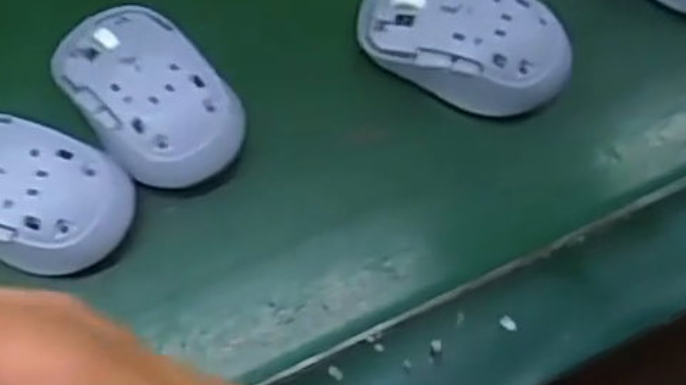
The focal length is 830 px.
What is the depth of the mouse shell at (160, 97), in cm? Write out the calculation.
Endpoints: (84, 18), (217, 174)
Real span ≈ 9.8 cm
Span in the image = √((217 - 84)² + (174 - 18)²) = 205 px
Depth = focal length × real span / span in the image = 830 × 9.8 / 205 = 39.7 cm
